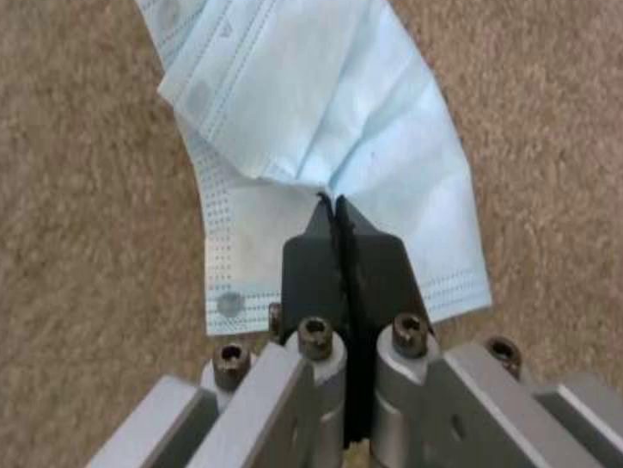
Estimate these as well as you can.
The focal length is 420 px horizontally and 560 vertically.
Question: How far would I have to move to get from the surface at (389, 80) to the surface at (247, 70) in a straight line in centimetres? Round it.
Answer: The 3D distance between the surface at (389, 80) and the surface at (247, 70) comes to 5 cm.

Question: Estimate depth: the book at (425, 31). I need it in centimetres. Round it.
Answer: I don't see a book.

